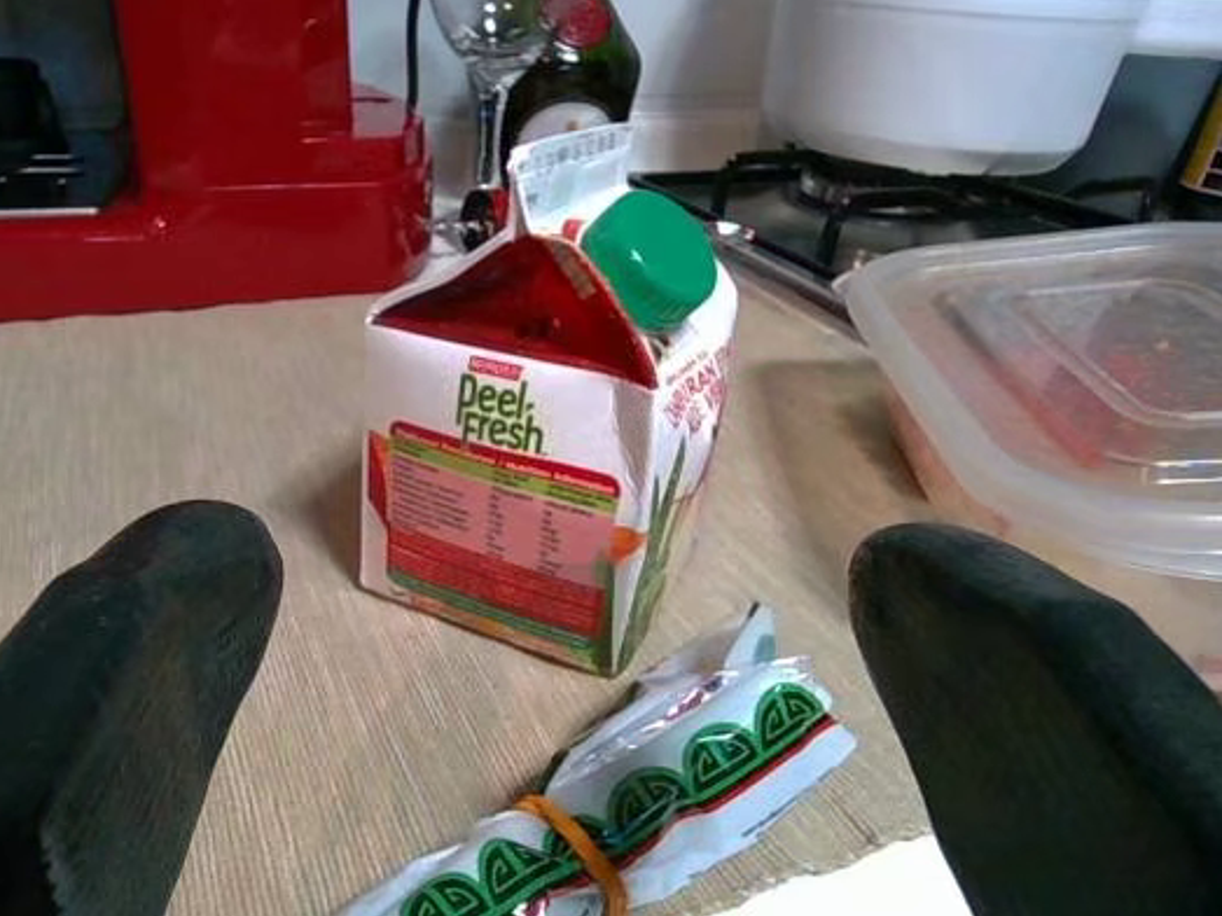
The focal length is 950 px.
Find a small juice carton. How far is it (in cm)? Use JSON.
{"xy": [538, 456], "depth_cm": 19.9}
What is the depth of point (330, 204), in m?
0.411
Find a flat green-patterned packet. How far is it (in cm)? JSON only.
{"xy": [552, 879], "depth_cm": 14.3}
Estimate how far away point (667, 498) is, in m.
0.201
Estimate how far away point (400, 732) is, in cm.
19.9
